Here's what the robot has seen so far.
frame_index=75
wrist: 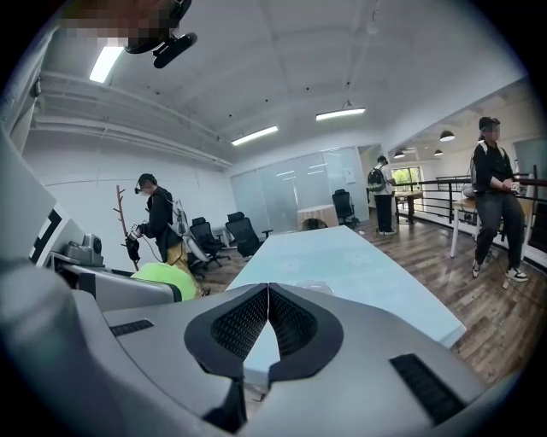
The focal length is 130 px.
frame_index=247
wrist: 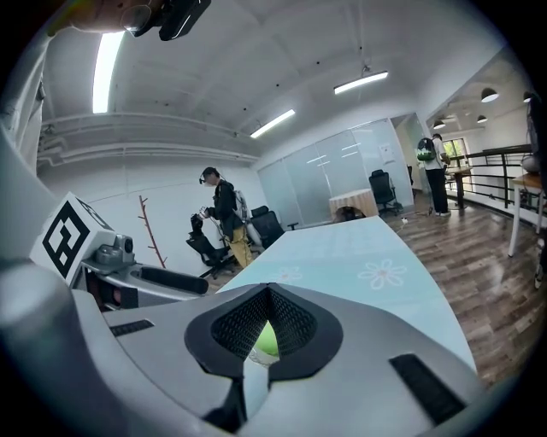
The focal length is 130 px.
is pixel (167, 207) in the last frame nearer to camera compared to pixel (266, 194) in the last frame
yes
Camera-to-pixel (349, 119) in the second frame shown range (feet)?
8.7 feet
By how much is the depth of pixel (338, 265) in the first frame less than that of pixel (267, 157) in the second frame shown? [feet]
11.3 feet
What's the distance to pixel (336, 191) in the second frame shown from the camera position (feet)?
10.9 feet
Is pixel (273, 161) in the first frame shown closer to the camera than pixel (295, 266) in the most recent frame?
no
